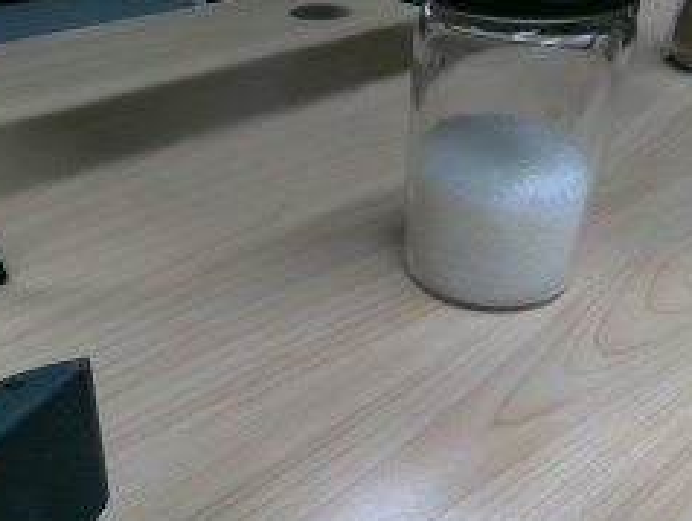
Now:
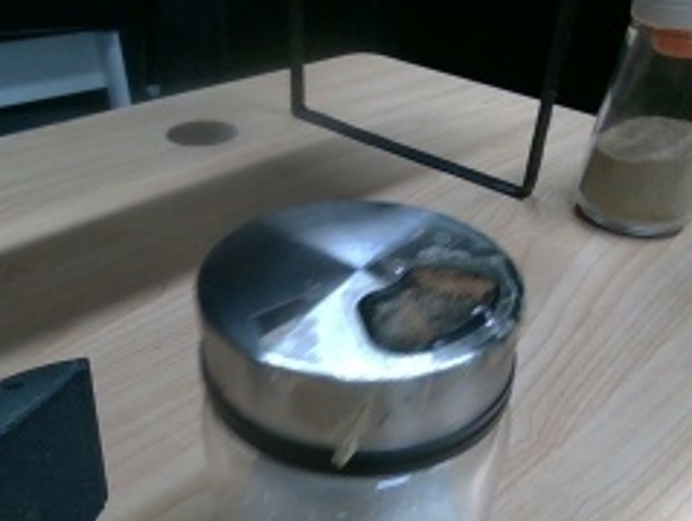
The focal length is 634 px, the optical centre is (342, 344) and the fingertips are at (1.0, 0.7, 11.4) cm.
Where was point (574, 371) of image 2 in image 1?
[665, 153]
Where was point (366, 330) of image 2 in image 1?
out of view
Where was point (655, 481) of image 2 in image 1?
out of view
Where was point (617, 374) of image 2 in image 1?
out of view
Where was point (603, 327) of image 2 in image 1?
out of view
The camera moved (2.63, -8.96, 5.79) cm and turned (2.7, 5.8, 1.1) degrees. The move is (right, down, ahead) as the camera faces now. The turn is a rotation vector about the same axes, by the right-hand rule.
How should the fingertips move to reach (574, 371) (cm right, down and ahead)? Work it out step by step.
In image 1: (665, 153)
Lens distortion: small
Without the rotation = (665, 153) rotated by (-2.7, -5.8, -1.1) degrees = (581, 188)
Shift in y = 188 - 371 = -183 px
Pixels from centre = 188 - 344 = -156 px
Depth = (focal length * move down - pixels from centre * move ahead) / shift = (634 * (-8.96) - (-156) * 5.79) / (-183) = (-5680.64 - (-903.24)) / (-183) = -4777.4 / (-183) = 26.1 cm
Right of the camera = (x - centre x) * depth / focal length = (574 - 342) * 26.1 / 634 = 9.6 cm
Down from the camera = (y - centre y) * depth / focal length = (371 - 344) * 26.1 / 634 = 1.1 cm
From the fingertips = (right, down, depth) - fingertips = (9.6, 1.1, 26.1) - (1.0, 0.7, 11.4) = (8.6, 0.4, 14.7) cm
Between the fingers? no
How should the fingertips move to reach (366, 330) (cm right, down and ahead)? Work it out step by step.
In image 1: out of view, so can't triangulate
Depth by eye ~ 9.5 cm
Right of the camera = (x - centre x) * depth / focal length = (366 - 342) * 9.5 / 634 = 0.4 cm
Down from the camera = (y - centre y) * depth / focal length = (330 - 344) * 9.5 / 634 = -0.2 cm
From the fingertips = (right, down, depth) - fingertips = (0.4, -0.2, 9.5) - (1.0, 0.7, 11.4) = (-0.6, -0.9, -1.9) cm
Between the fingers? maybe
